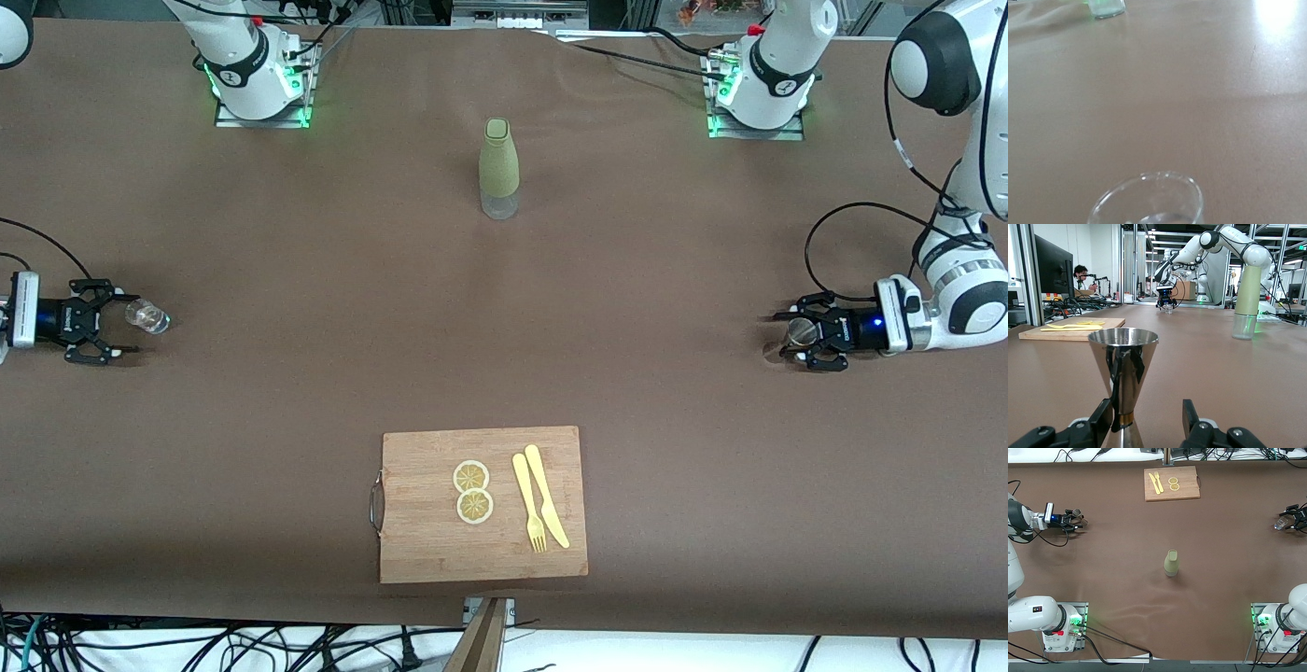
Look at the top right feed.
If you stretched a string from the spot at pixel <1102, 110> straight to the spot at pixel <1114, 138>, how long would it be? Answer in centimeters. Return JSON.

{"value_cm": 6.2}

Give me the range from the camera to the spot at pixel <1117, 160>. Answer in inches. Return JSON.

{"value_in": 10.8}

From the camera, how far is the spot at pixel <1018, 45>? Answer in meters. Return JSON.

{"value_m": 0.656}

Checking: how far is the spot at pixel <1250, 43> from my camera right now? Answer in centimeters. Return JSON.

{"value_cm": 44.1}

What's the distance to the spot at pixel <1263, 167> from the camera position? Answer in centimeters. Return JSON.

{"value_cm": 22.8}

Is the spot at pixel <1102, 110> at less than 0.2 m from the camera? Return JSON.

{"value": false}

